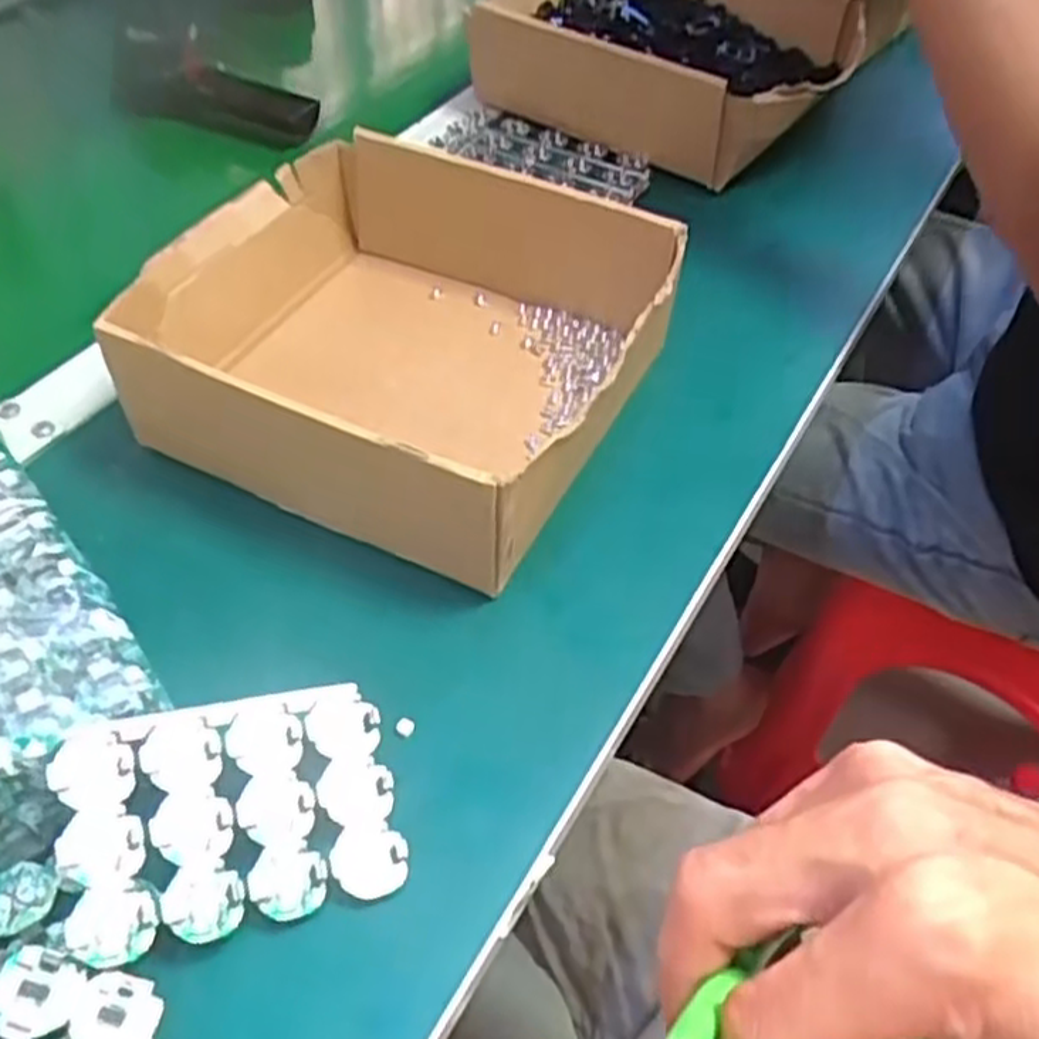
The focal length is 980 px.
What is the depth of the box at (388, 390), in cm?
48.4
